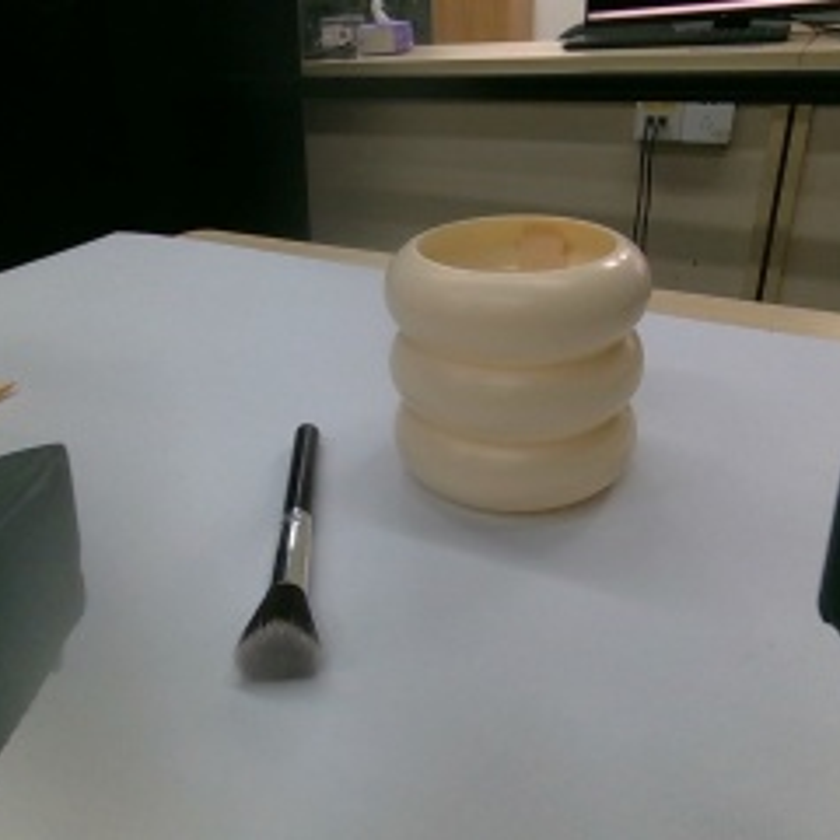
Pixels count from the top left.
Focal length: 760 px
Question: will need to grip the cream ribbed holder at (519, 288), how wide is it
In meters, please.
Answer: 0.097 meters

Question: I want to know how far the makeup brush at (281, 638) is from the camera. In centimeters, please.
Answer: 23.7 centimeters

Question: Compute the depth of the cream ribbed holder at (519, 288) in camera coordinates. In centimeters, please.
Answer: 26.1 centimeters

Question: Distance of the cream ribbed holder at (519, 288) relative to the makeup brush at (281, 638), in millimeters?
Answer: 140 millimeters

